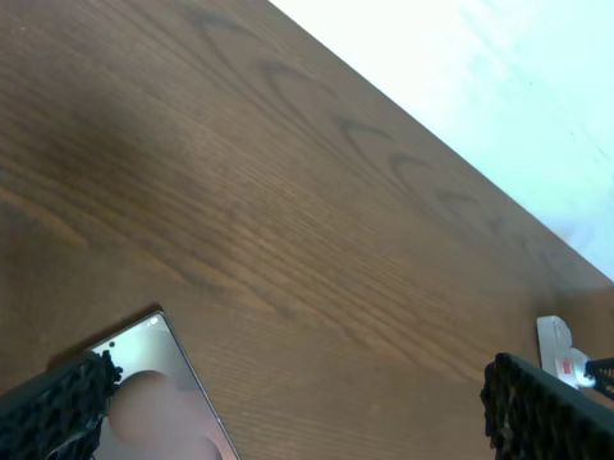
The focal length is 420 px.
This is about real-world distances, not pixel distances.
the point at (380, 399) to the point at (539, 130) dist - 455 millimetres
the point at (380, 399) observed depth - 406 millimetres
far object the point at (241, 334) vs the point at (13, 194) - the point at (241, 334)
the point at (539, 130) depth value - 606 millimetres
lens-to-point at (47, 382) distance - 77 millimetres
